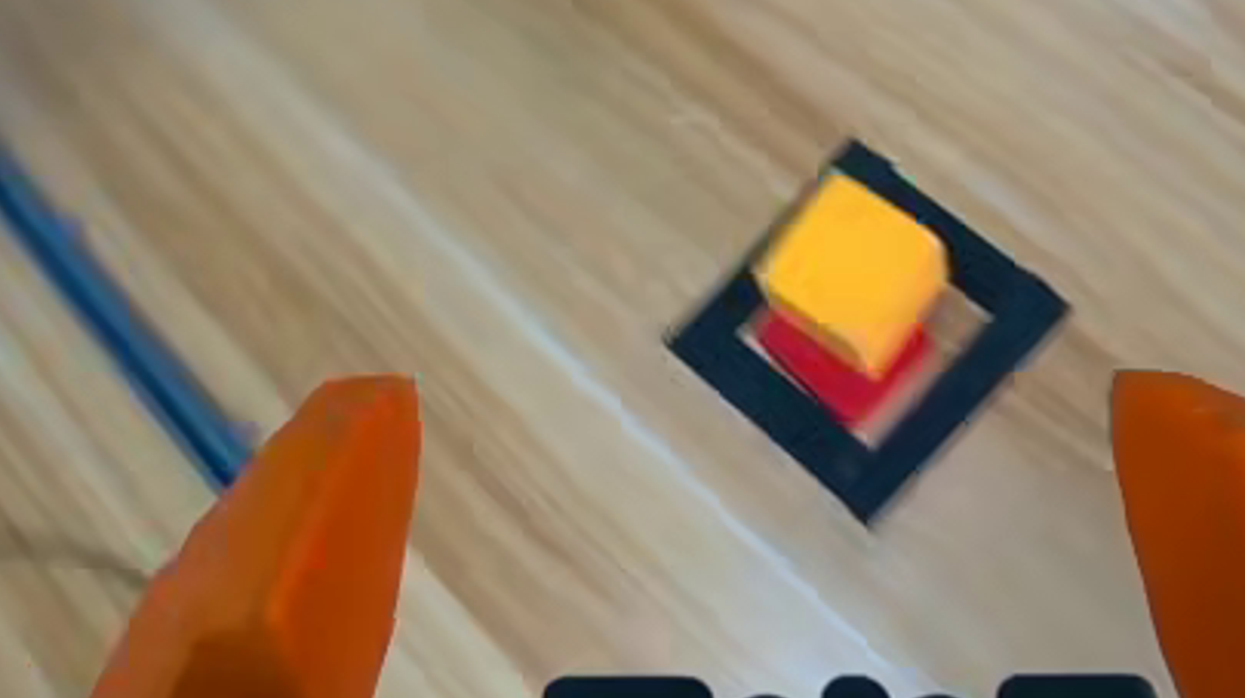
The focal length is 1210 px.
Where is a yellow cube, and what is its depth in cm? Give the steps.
Pixel: (853, 269)
Edge pixels: (787, 226), (921, 318)
Size in pixels = √((921 - 787)² + (318 - 226)²) = 163 px
Physical size ≈ 4.9 cm
Distance from the camera = focal length · physical size / size in pixels = 1210 · 4.9 / 163 = 36.4 cm
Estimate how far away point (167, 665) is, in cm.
9.4
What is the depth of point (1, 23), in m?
0.563
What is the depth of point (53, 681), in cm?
46.6
